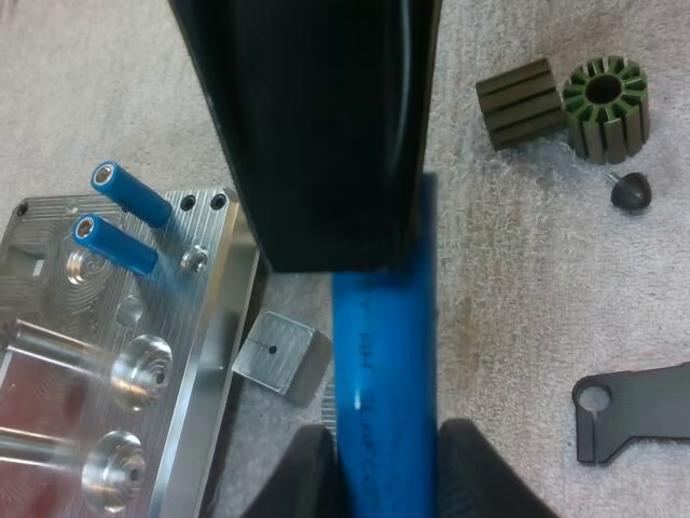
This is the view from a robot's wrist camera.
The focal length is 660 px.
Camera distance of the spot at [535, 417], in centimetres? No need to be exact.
About 32 cm.
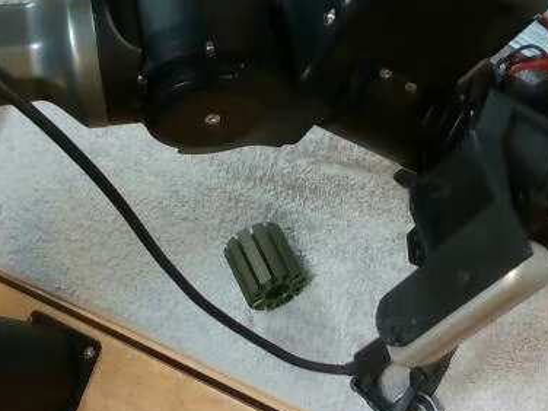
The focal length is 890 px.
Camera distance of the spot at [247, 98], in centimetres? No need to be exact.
About 32 cm.
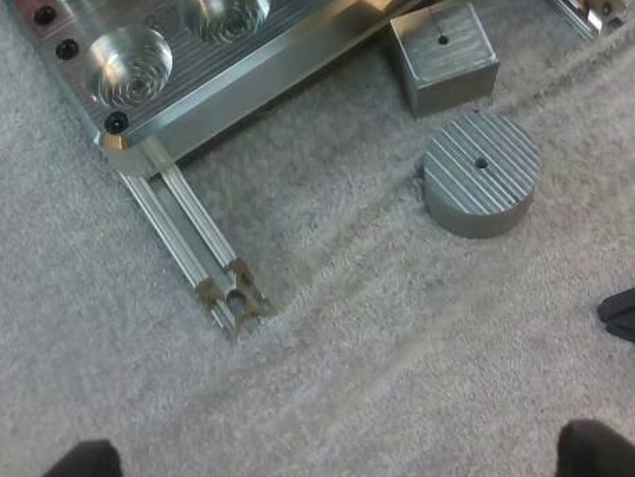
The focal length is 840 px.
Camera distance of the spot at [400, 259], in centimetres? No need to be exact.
About 39 cm.
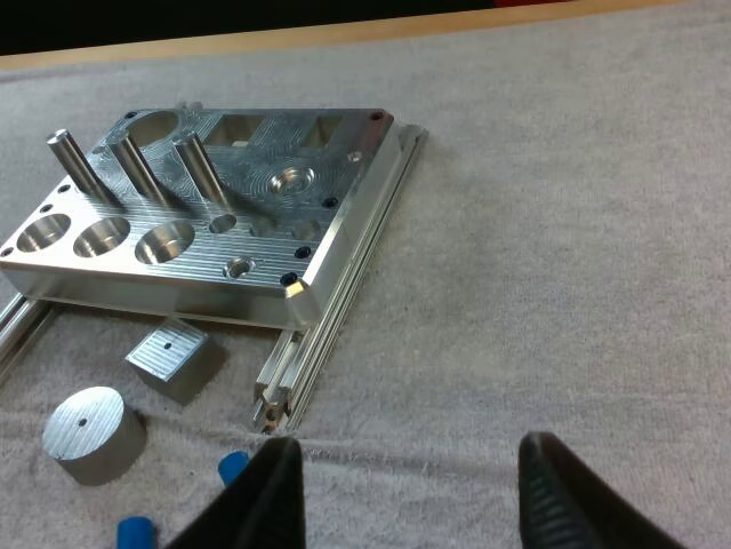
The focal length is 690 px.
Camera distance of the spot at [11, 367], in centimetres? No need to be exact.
About 49 cm.
